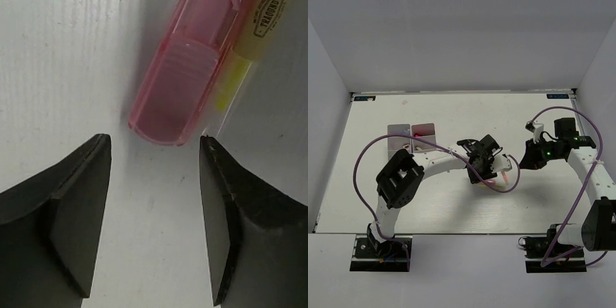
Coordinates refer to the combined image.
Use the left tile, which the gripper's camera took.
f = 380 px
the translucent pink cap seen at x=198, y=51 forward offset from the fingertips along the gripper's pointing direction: 1.9 centimetres
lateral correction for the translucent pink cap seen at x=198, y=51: right
